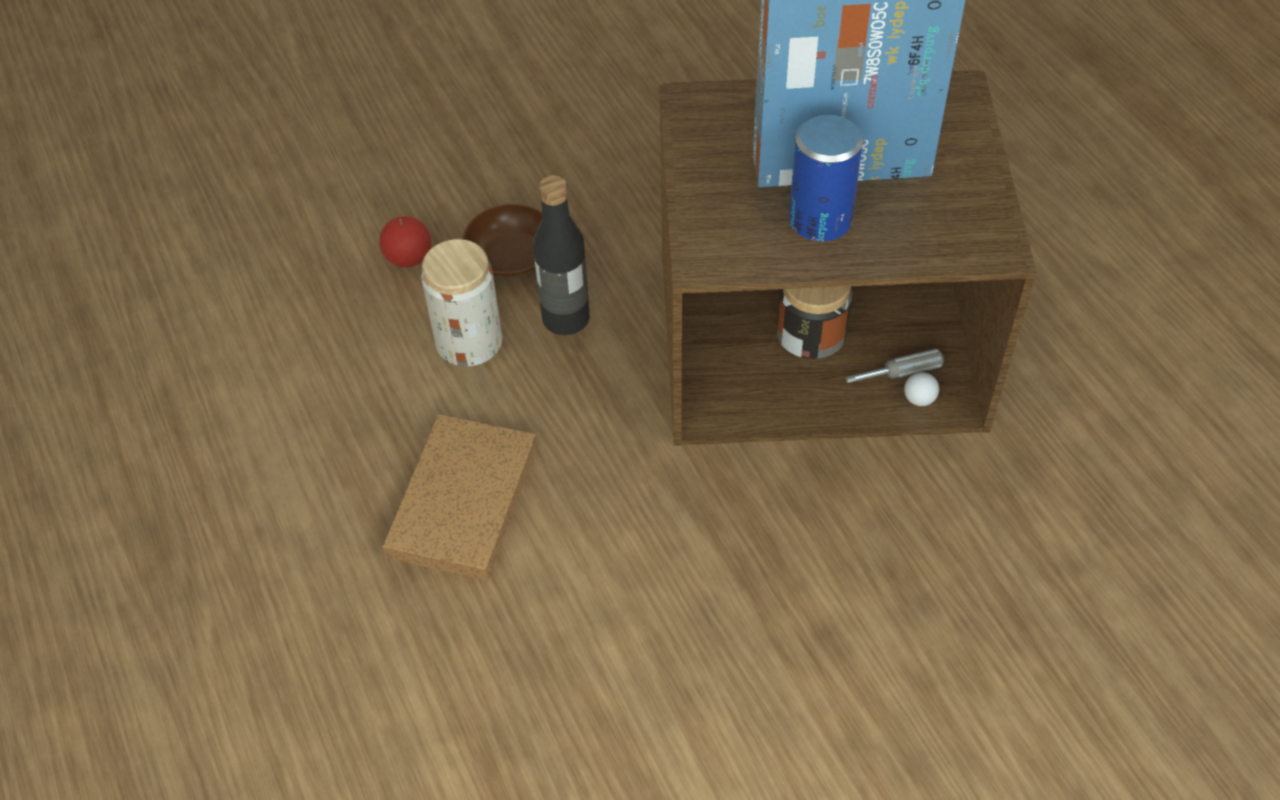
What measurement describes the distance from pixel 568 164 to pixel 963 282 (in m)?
0.562

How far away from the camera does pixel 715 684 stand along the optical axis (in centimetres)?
153.6

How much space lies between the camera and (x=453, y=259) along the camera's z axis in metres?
1.699

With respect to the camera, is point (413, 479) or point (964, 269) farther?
point (413, 479)

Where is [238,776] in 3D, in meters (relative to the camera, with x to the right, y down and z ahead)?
(-0.406, 0.381, 1.488)

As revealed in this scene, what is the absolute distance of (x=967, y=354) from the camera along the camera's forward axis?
5.825 feet

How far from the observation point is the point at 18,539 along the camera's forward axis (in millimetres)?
1661

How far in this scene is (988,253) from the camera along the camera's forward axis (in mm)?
1509

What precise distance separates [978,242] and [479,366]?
0.622m

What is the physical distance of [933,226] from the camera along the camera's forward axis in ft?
5.029

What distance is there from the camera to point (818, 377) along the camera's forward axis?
1.760 metres

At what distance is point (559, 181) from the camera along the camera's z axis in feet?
5.426

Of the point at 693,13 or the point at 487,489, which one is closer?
the point at 487,489

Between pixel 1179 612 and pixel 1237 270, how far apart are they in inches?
20.22

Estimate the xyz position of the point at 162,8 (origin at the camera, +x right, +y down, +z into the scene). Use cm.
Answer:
(-71.7, -58.8, 221.1)

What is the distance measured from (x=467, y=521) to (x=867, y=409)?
0.485 m

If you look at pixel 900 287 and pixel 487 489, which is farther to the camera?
pixel 900 287

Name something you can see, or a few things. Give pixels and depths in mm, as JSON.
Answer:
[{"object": "can", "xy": [825, 177], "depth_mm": 1444}, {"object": "bowl", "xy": [506, 237], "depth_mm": 1913}]
